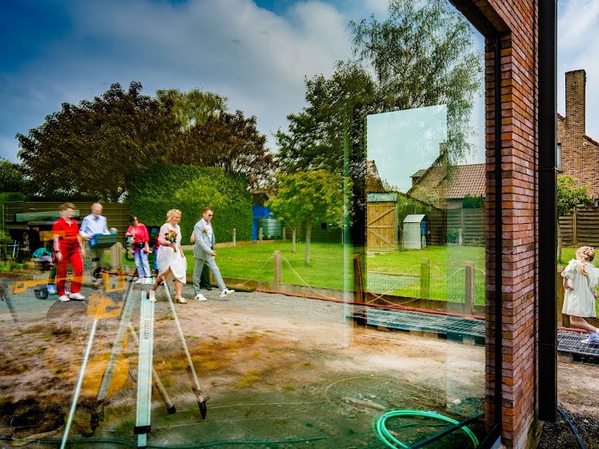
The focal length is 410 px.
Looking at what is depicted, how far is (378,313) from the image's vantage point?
5916 mm

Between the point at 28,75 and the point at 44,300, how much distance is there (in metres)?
1.28

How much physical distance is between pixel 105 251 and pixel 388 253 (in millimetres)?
3836

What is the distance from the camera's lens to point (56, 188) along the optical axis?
183 centimetres

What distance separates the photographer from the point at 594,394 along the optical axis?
3764mm

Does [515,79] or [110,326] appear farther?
[110,326]

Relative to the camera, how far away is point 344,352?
173 inches

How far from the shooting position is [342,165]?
192 inches

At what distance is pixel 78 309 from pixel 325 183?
106 inches

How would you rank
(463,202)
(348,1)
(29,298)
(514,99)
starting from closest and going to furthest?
(29,298), (514,99), (463,202), (348,1)

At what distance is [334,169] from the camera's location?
15.3 ft

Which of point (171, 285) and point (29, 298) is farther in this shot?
point (171, 285)

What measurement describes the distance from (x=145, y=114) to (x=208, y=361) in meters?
2.14

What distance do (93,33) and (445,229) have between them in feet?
9.57

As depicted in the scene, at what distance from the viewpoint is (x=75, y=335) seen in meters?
2.85

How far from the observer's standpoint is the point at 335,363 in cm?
403

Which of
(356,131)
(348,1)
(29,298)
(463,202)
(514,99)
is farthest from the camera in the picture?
(356,131)

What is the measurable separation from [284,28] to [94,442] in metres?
3.03

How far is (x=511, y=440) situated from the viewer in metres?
2.62

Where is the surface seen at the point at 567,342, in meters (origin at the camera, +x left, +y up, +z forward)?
(-3.25, -1.43, 5.09)

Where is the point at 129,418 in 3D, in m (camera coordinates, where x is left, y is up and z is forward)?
(1.00, -1.14, 2.41)

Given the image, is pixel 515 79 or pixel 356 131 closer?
pixel 515 79

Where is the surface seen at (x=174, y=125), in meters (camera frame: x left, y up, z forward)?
(0.79, 0.63, 2.61)
